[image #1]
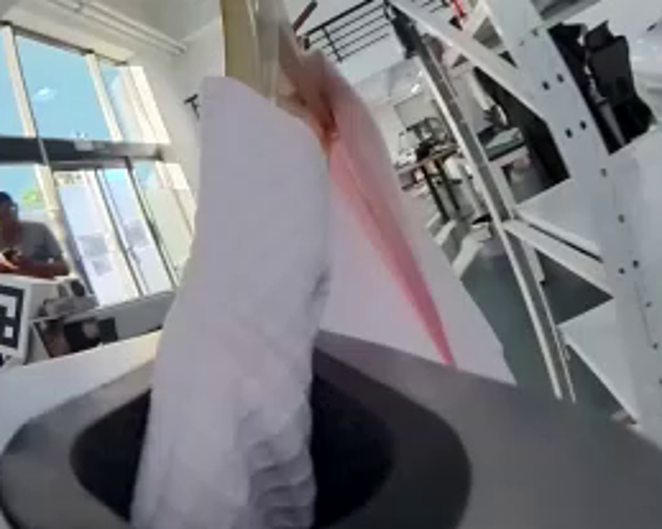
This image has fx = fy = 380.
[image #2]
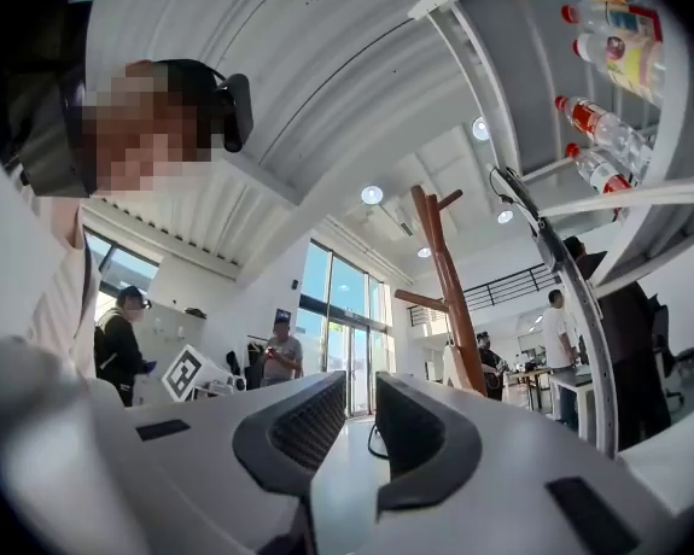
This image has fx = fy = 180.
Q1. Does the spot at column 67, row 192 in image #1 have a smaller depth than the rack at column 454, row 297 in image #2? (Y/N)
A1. N.

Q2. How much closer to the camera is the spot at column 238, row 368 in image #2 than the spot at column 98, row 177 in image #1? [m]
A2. 2.18

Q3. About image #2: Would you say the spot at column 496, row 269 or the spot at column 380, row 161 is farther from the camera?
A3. spot at column 496, row 269

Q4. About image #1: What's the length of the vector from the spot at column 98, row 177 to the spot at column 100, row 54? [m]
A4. 2.30

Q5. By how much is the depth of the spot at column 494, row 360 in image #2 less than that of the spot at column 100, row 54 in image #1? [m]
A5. 2.77

